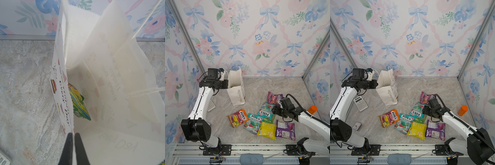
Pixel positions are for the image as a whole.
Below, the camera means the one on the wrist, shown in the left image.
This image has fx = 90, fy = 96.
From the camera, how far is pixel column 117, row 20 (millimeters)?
Depth: 138 millimeters.
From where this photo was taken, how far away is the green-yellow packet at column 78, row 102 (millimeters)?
Maybe 308 millimeters.
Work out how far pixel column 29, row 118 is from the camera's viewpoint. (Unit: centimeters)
The depth is 29.5 centimeters.
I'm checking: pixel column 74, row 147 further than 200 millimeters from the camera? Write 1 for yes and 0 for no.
0
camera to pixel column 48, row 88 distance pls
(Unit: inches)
13.5 inches, roughly.
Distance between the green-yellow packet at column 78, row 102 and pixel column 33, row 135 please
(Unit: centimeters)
Somewhere around 17.8 centimeters.
